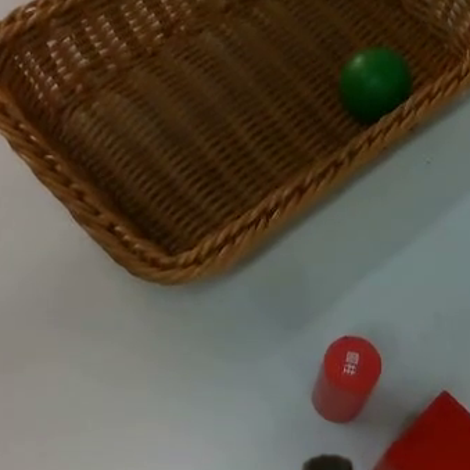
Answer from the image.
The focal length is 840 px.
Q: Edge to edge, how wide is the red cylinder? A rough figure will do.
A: roughly 27 mm
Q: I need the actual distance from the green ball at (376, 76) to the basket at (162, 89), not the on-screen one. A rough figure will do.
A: roughly 135 mm
